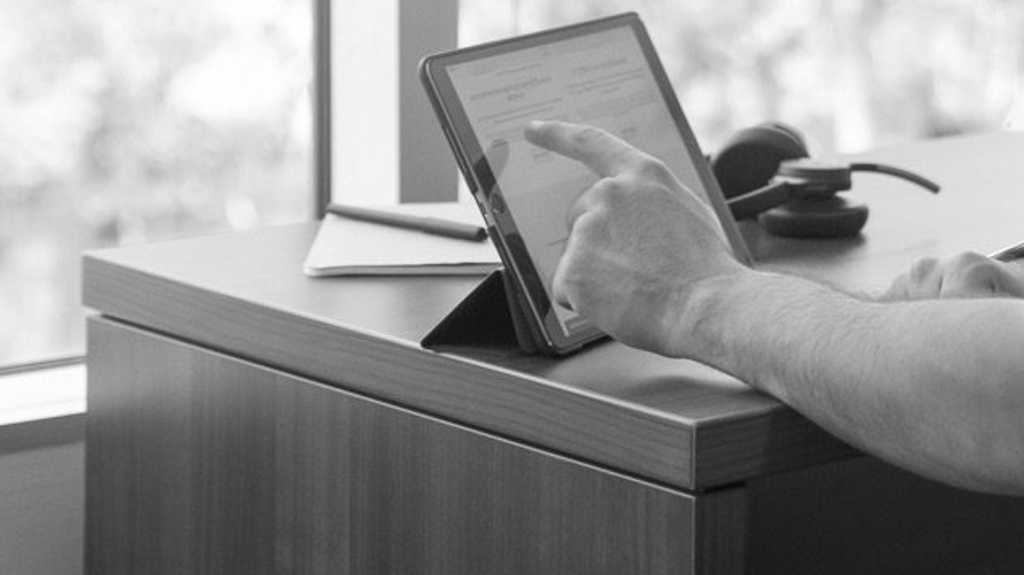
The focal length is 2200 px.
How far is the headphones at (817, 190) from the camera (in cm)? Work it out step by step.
Edges: (754, 125), (940, 193)
Physical size ≈ 15.0 cm
Size in the image = sqrt((940 - 754)^2 + (193 - 125)^2) = 198 px
Depth = focal length * physical size / size in the image = 2200 * 15.0 / 198 = 166.7 cm
